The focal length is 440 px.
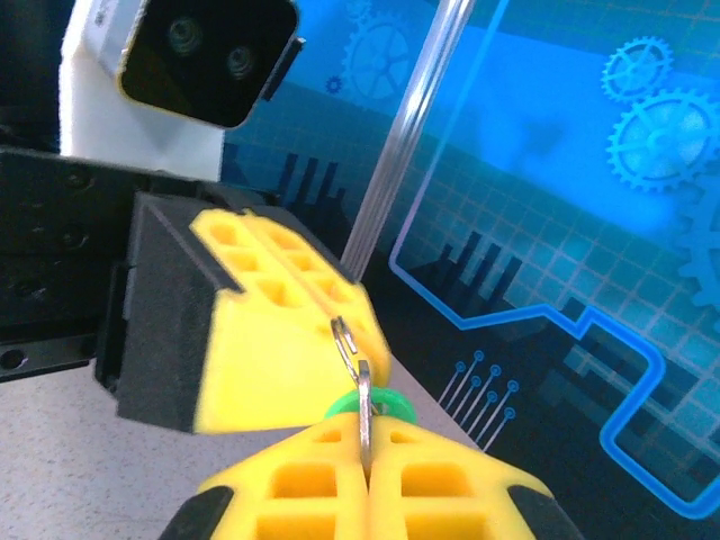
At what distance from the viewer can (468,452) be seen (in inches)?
2.86

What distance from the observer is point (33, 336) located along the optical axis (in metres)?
0.116

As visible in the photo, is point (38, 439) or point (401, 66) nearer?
point (38, 439)

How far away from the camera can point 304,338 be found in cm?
9.5

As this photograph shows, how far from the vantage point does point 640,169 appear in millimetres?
560

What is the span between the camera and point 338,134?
2.547ft

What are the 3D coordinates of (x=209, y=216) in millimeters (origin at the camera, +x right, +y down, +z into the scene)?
(-40, -15, 117)

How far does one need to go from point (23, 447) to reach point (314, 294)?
51.4 centimetres

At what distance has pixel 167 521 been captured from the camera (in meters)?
0.440

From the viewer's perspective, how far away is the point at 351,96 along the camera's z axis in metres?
0.752

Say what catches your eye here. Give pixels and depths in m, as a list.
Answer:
- green tag (389, 405): 0.098 m
- key (363, 396): 0.078 m

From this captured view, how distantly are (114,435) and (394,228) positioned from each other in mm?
591

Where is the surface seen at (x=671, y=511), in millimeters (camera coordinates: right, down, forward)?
(370, 283, 522)

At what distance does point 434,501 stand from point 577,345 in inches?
24.70

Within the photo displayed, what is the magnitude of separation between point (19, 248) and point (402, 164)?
80.1 centimetres

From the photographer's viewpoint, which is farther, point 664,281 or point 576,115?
point 576,115

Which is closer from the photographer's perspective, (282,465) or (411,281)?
(282,465)

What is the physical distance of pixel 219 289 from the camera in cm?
9.3
